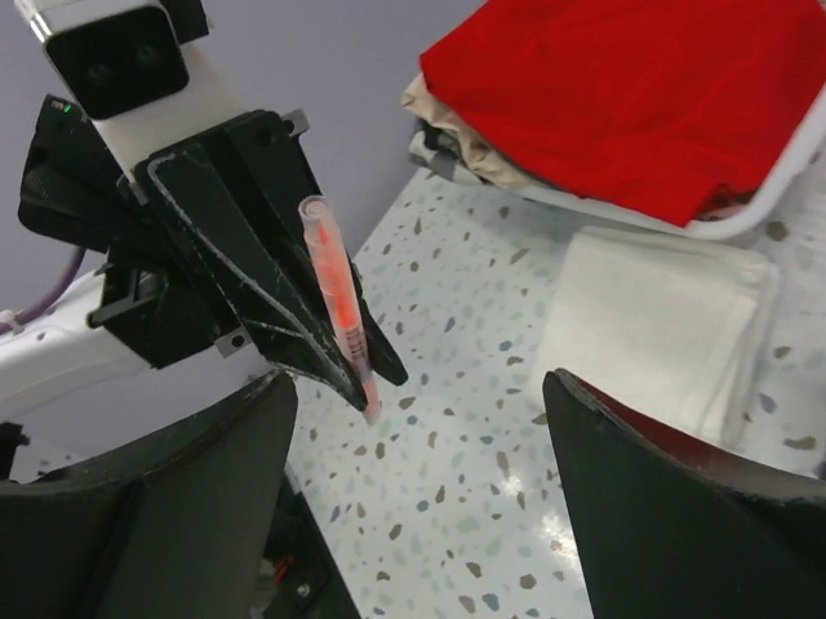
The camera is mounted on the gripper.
Does the white basket near (798, 154) sit on the left-hand side of the gripper in this picture? no
